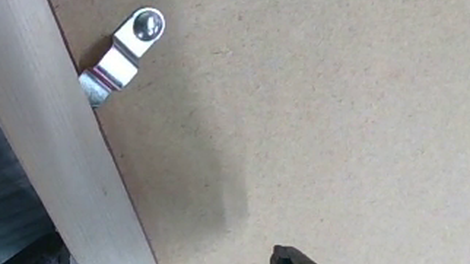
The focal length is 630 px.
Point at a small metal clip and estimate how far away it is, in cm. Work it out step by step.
Pixel: (137, 34)
Opposite edges: (89, 98), (158, 11)
Apparent span = √((158 − 89)² + (98 − 11)²) = 111 px
Physical span ≈ 2.2 cm
Depth = focal length × physical span / apparent span = 630 × 2.2 / 111 = 12.5 cm
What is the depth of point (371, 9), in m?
0.149
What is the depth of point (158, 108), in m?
0.138
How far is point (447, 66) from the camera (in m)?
0.174
